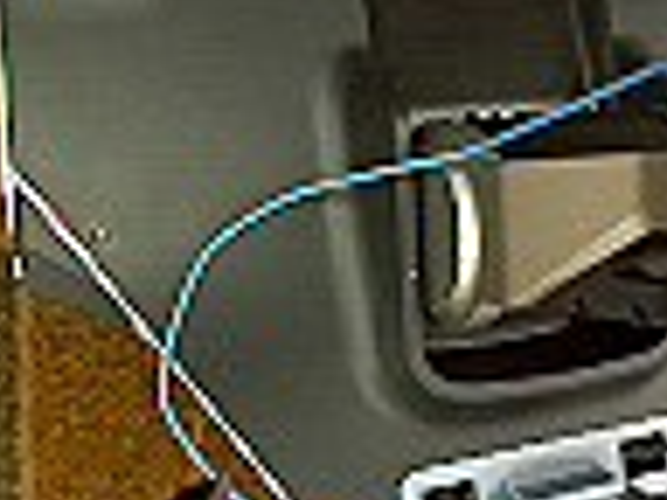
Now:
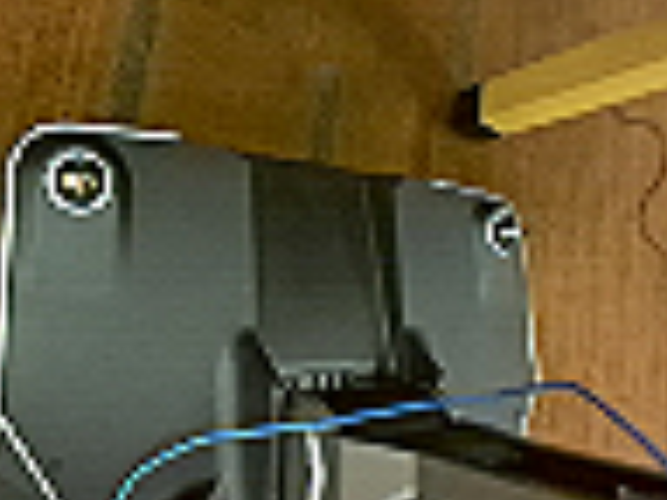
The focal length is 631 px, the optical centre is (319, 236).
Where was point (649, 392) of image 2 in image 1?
out of view
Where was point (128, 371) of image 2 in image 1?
[183, 112]
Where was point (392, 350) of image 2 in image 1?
[594, 74]
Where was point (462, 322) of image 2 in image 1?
out of view
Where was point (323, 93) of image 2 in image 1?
out of view
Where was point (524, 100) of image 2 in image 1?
out of view
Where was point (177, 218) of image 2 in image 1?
out of view
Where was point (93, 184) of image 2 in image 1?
out of view
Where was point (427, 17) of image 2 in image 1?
out of view
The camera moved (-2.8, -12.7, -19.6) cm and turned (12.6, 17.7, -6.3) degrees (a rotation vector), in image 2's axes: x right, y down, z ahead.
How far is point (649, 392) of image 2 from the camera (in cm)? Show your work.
Match in image 1: out of view, so can't triangulate
Estimated depth ≈ 149.7 cm
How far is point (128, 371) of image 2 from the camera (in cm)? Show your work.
Match in image 1: (183, 112)
Lens distortion: small
With the camera's turn undone = (183, 112) rotated by (-12.6, -17.7, 6.3) degrees = (-29, 220)
Parallax in x = -29 - 128 = -157 px
Pixels from centre = -29 - 319 = -348 px
Depth = (focal length · move right - pixels from centre · move ahead) / parallax = (631 · (-2.8) - (-348) · (-19.6)) / (-157) = (-1766.8 - 6820.8) / (-157) = -8587.6 / (-157) = 54.7 cm
